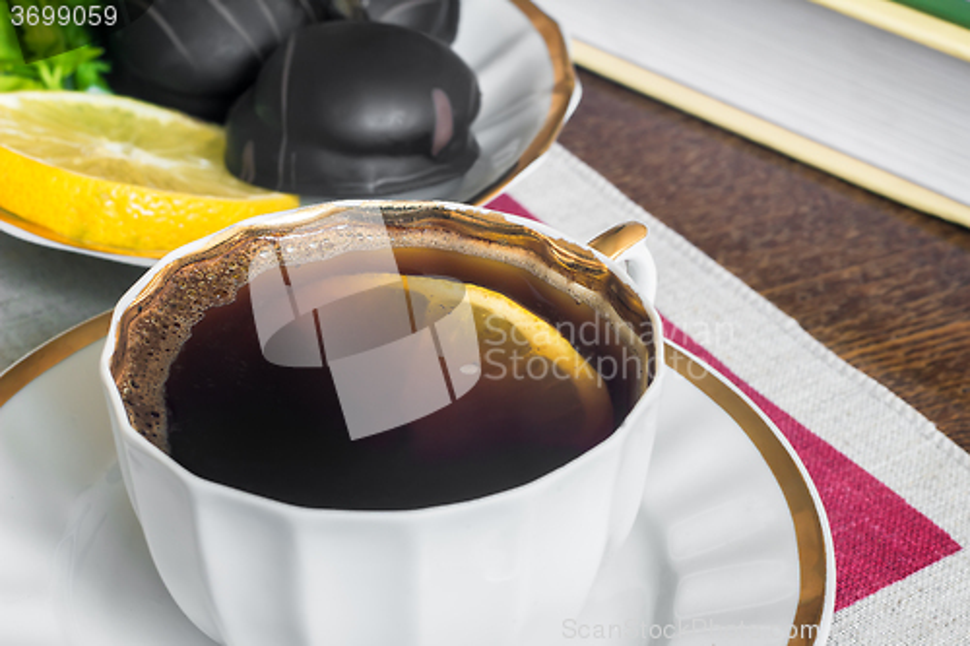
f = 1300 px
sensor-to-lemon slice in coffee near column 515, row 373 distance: 19.0 cm
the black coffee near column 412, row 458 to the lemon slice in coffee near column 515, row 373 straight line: 2.5 cm
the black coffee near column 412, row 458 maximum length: 7.2 cm
